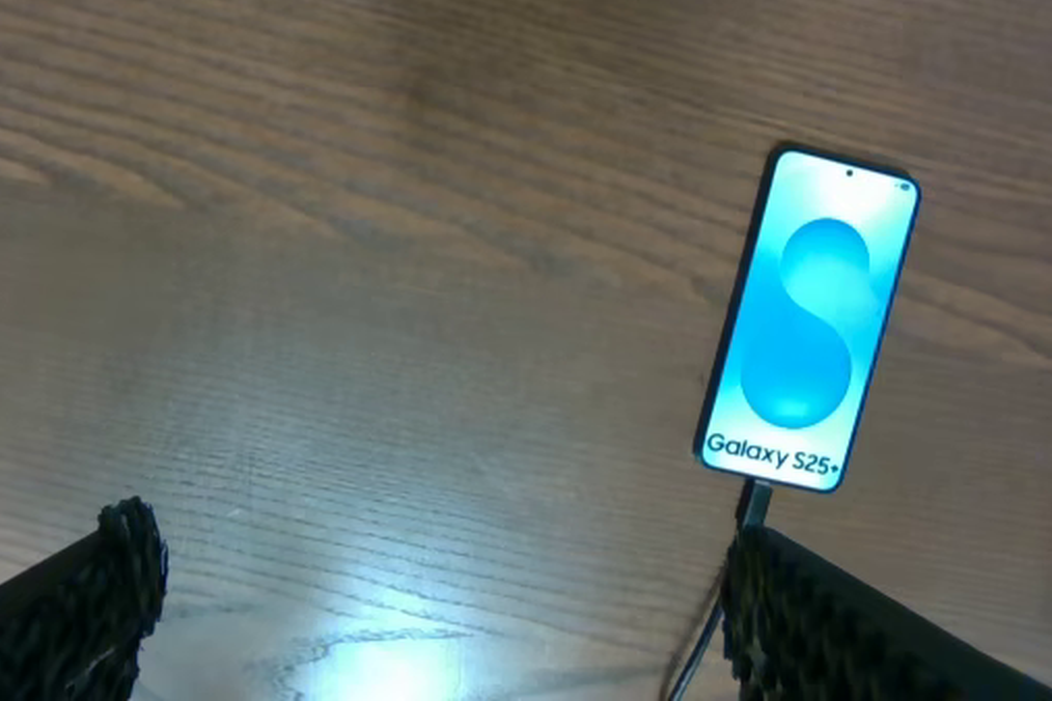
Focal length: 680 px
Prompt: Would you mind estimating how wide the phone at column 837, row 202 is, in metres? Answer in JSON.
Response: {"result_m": 0.076}

